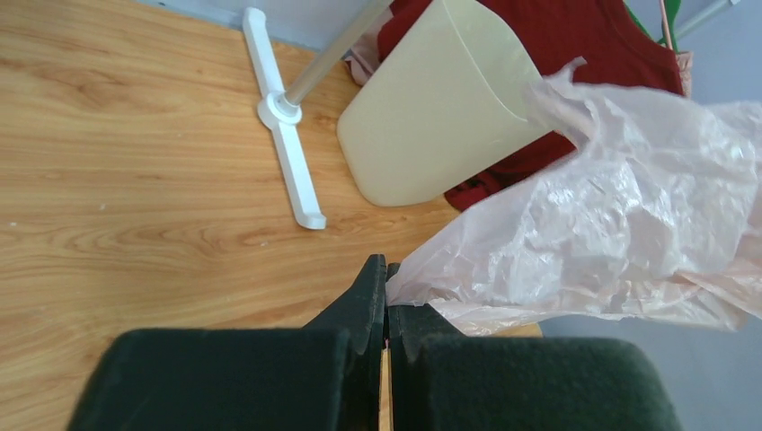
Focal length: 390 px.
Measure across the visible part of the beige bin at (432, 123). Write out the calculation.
Actual size ≈ 32.1 cm
Opposite edges: (343, 150), (523, 47)
Size in pixels = √((523 - 343)² + (150 - 47)²) = 207 px
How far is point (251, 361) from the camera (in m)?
0.033
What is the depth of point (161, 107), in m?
0.459
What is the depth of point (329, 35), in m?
0.710
